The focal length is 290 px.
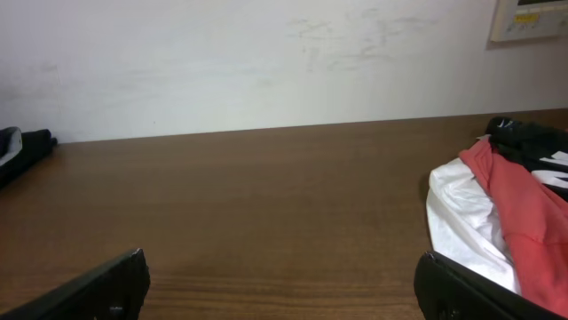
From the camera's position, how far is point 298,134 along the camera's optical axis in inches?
23.05

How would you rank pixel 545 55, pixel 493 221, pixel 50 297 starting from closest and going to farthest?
pixel 50 297 → pixel 493 221 → pixel 545 55

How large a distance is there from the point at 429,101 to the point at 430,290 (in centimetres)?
57.9

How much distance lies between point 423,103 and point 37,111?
854mm

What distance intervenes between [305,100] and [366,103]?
0.126 metres

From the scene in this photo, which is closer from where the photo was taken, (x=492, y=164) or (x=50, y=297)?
(x=50, y=297)

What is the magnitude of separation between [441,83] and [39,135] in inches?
33.86

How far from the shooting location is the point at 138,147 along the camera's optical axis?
62.4 cm

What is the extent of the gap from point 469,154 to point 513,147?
6.0cm

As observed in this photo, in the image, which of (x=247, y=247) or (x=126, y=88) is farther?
(x=126, y=88)

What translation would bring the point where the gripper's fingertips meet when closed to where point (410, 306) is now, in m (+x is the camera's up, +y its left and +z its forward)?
(-0.094, -0.114, 0.156)

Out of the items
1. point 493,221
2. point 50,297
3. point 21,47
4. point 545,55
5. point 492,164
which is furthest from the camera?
point 21,47

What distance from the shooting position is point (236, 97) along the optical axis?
0.609 m

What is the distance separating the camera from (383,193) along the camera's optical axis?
39.1cm

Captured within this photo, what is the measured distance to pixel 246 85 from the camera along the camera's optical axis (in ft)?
1.952

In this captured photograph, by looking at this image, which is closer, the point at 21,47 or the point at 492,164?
the point at 492,164

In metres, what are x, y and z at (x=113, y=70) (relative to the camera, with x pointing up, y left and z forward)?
(0.185, 0.353, 0.599)

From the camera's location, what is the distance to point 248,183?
0.450 m

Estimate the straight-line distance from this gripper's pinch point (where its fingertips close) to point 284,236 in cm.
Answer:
25.4

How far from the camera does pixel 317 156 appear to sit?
49.9 centimetres

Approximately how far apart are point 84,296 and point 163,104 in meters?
0.621

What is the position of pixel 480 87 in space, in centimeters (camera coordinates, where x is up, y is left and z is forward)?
(14.0, -39.1, 56.0)

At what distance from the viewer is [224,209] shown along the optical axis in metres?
0.400

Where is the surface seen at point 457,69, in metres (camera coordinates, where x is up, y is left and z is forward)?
(0.170, -0.337, 0.546)

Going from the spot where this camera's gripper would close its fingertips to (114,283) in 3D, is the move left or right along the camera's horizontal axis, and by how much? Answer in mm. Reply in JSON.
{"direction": "left", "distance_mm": 44}

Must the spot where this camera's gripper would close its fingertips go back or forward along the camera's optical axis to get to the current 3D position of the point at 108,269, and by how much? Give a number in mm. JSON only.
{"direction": "back", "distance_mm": 20}

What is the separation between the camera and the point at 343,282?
27.9 centimetres
